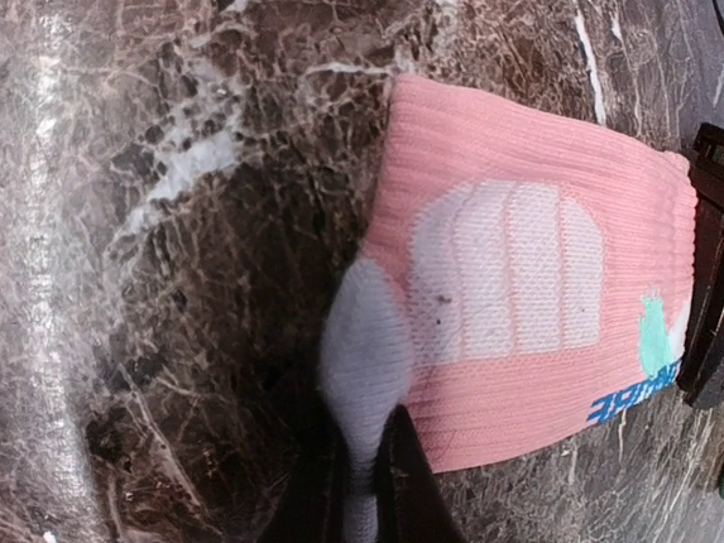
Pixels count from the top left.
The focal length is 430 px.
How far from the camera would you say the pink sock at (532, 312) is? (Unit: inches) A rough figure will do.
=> about 4 in
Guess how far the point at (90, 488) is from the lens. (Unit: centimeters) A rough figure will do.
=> about 7 cm
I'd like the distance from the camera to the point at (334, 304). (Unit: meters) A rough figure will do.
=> about 0.08 m
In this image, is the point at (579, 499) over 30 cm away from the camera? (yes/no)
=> no
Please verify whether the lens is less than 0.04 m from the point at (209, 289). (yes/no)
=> no
